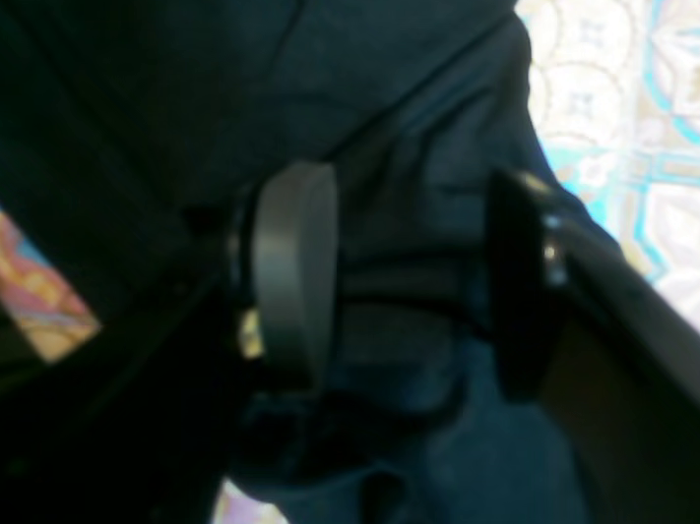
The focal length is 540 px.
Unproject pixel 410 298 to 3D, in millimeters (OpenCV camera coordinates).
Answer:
(22, 13, 191)

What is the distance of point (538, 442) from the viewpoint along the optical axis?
190 millimetres

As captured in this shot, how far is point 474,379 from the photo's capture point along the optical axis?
189mm

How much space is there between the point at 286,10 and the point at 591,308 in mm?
165

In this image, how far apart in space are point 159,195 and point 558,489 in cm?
17.6

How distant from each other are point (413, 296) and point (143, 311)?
12.2 centimetres

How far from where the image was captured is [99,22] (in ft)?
0.648

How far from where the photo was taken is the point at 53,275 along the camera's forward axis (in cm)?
20.3

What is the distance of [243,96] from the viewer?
0.196 metres

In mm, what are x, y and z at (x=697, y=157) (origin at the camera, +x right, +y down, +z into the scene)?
(130, -39, 189)

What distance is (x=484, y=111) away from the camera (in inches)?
7.58

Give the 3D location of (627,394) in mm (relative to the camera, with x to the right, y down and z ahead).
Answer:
(36, 17, 68)

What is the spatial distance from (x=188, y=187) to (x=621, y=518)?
6.59 inches

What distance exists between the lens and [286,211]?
0.091 m

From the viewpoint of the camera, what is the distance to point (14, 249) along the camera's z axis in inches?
8.02

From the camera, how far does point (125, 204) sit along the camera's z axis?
0.647ft

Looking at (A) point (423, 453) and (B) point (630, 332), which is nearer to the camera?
(B) point (630, 332)

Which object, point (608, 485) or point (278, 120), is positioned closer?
point (608, 485)

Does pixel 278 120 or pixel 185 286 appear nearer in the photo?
pixel 185 286

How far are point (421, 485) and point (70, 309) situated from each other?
5.48 inches
